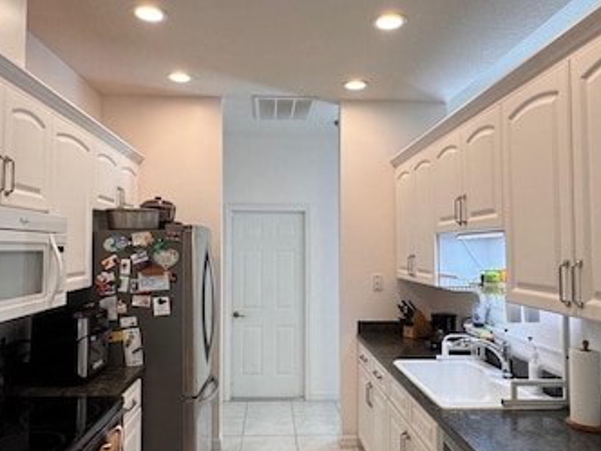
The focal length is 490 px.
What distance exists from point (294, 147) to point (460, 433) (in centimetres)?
371

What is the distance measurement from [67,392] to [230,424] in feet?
7.62

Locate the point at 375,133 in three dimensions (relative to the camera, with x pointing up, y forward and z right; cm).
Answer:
(75, 398, 61)

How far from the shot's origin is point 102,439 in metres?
1.92

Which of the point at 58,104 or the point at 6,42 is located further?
the point at 58,104

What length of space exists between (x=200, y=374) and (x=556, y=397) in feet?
6.20

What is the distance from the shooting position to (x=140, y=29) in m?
2.59

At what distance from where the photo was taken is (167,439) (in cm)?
275

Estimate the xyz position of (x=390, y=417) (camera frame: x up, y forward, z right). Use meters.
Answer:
(-1.08, 2.71, 0.50)

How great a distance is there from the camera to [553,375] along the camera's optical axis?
2.17 m

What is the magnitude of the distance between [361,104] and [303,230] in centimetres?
159

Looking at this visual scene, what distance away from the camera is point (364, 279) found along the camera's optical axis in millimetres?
3888

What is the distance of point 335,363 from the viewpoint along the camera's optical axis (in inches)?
200

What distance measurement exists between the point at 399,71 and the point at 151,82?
67.9 inches

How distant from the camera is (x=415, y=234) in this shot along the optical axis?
3.36 meters

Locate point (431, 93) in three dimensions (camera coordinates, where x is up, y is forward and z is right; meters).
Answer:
(1.01, 3.78, 1.01)

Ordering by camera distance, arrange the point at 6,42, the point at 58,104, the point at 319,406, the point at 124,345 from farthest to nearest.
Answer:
the point at 319,406
the point at 124,345
the point at 58,104
the point at 6,42

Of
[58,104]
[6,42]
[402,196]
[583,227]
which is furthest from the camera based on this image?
[402,196]

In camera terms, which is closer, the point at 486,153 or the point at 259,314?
the point at 486,153

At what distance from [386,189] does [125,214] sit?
81.7 inches

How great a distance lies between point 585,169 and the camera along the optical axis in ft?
5.11

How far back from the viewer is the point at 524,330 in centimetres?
250

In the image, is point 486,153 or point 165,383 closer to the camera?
point 486,153
